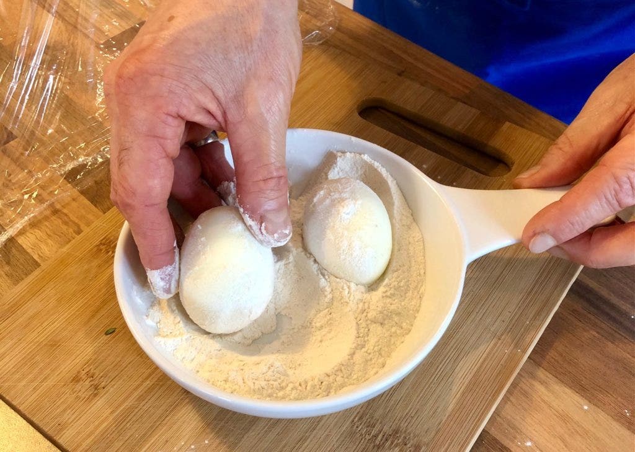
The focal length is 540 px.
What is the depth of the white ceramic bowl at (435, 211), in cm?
25.3
